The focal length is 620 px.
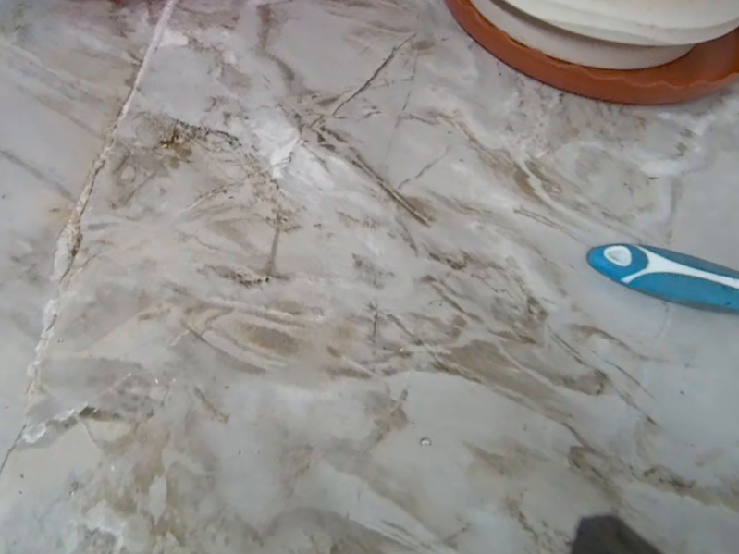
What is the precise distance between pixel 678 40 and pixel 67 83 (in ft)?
1.111

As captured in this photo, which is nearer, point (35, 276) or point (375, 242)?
point (35, 276)

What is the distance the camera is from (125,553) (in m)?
0.218

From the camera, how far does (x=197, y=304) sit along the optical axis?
0.883ft

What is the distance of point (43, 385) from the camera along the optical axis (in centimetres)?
24.0

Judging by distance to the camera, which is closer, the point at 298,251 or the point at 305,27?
the point at 298,251

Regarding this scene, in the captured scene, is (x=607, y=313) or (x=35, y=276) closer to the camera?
(x=35, y=276)

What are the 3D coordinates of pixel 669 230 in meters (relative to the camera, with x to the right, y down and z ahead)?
(0.145, -0.024, 0.334)

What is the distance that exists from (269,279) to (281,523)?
95 millimetres

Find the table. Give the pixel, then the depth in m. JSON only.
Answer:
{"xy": [270, 220], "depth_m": 0.297}

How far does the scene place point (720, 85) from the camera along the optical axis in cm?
38.1

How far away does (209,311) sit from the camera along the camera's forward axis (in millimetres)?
268

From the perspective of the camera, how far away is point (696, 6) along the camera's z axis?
0.336m

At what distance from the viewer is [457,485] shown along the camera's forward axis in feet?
0.827

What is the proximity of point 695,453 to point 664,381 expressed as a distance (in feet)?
0.091

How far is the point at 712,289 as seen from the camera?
30.6 centimetres

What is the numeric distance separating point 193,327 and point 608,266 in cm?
19.0

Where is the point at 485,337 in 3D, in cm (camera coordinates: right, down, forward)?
(4.7, 2.2, 28.6)
